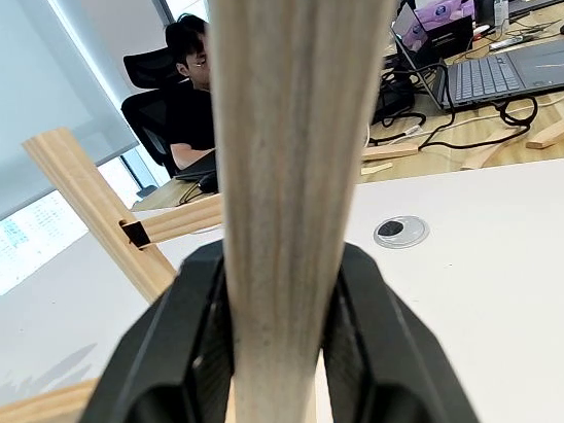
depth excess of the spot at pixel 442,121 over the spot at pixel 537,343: 0.38 meters
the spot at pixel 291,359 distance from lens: 0.08 meters
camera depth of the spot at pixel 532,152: 0.41 meters
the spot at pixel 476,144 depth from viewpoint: 0.45 meters
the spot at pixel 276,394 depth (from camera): 0.08 meters
